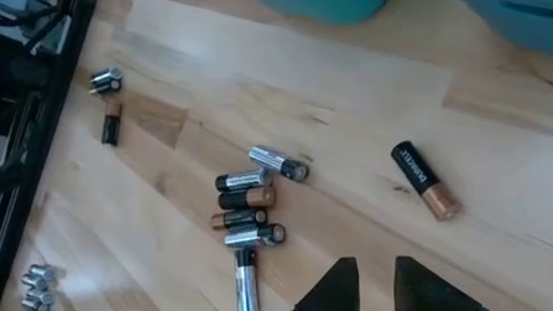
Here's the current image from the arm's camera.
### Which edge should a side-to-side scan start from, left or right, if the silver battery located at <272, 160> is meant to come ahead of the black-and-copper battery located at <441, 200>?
Left

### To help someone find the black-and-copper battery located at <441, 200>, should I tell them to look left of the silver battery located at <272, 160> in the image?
No

